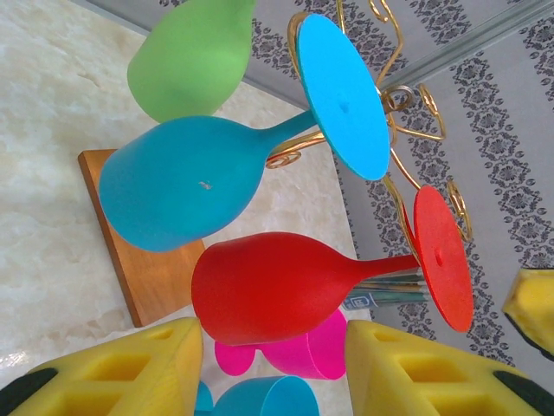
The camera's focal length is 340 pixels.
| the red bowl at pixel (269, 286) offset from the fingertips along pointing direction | 103 millimeters |
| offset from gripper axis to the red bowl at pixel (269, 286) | 3 millimeters to the left, then 65 millimeters down |
